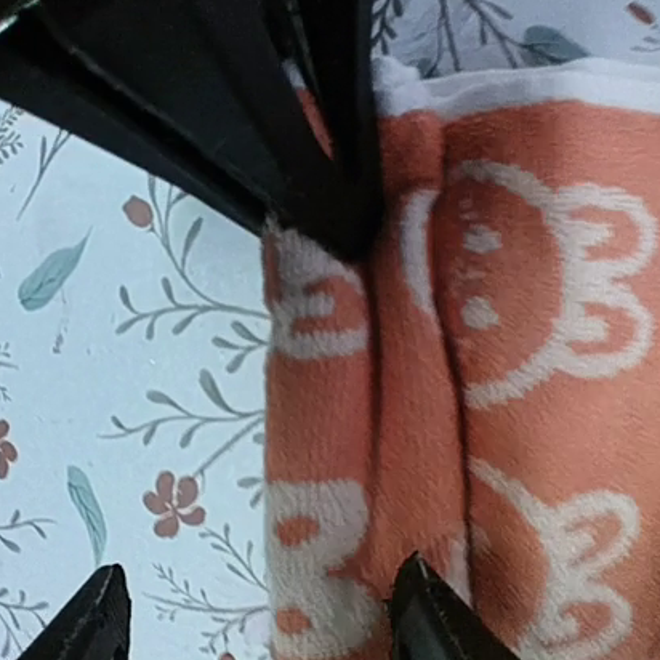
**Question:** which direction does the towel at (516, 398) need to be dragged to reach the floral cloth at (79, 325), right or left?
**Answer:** left

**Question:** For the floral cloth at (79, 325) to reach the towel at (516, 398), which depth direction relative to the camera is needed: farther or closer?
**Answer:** closer

